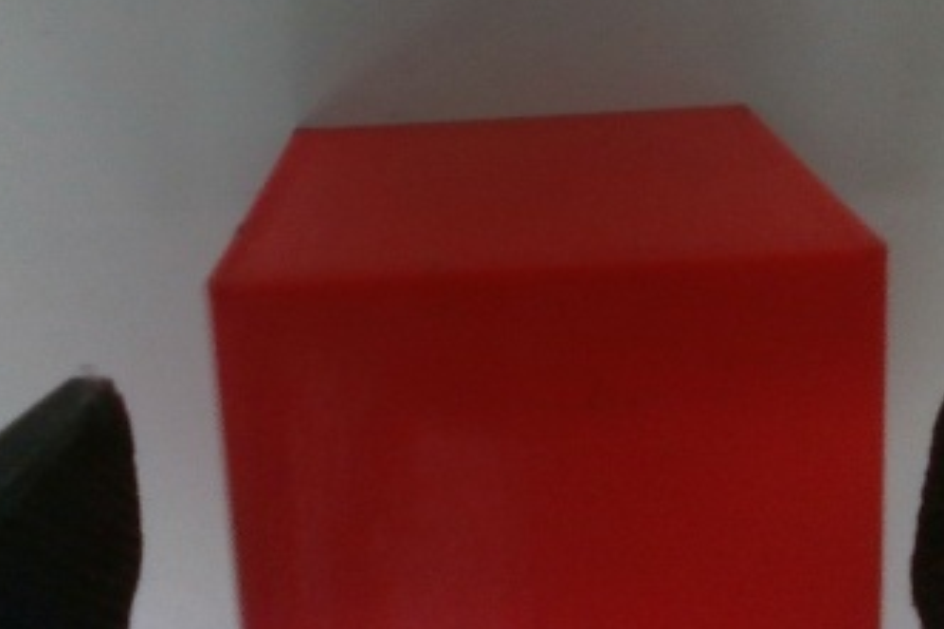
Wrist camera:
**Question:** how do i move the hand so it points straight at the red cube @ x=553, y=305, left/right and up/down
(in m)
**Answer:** right: 0.001; up: 0.029

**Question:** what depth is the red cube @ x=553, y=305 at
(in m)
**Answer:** 0.093

